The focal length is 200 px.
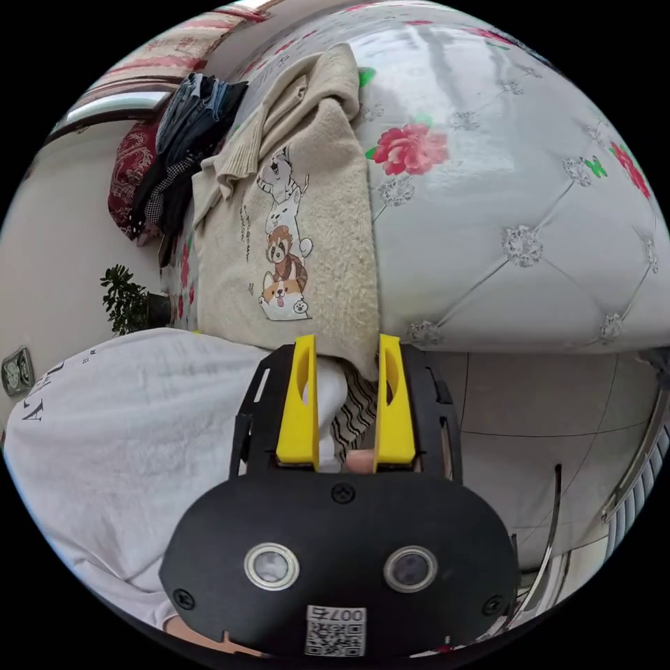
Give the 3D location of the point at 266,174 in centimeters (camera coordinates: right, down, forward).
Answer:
(-9.7, -22.9, 19.9)

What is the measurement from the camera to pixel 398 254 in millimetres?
133

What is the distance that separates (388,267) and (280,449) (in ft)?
0.44

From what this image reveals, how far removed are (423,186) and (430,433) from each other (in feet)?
0.52

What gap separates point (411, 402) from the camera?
0.08 meters

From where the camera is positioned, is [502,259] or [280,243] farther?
[280,243]

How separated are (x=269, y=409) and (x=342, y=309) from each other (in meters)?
0.11

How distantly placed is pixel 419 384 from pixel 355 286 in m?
0.10

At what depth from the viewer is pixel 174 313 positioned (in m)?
0.79

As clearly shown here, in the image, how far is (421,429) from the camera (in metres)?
0.07

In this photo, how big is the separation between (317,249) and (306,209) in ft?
0.17

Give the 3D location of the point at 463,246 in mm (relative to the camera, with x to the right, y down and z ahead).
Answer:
(84, -63, 106)

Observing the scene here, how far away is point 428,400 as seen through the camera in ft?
0.25

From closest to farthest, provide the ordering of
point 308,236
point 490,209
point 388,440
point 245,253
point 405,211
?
point 388,440 → point 490,209 → point 405,211 → point 308,236 → point 245,253

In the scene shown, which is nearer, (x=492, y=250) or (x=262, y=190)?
(x=492, y=250)

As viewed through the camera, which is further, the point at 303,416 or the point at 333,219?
the point at 333,219

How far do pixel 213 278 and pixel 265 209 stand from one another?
220 mm

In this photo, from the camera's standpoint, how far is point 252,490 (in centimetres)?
4.3

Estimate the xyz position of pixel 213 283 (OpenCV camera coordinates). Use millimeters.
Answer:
(-262, -122, 353)

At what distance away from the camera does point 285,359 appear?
9.8 cm

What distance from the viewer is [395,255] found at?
0.13m

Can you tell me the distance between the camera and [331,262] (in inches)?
6.56

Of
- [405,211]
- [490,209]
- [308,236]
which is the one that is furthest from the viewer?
[308,236]
